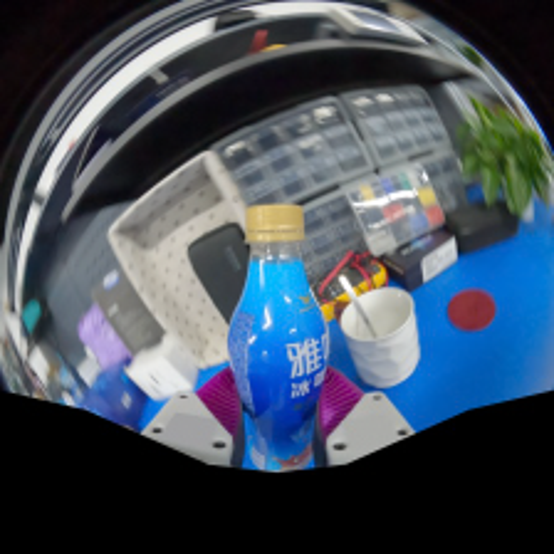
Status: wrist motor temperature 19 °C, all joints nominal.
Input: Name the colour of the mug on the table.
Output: White
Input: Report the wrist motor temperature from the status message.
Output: 19 °C
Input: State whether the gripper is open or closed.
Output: The gripper is closed around a bottle.
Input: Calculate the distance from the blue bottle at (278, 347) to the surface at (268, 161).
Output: 36.8 cm
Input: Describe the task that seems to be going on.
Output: Grasping a bottled drink
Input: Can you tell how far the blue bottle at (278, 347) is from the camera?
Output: 8.4 cm
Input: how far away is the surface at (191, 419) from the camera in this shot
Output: 7.0 cm
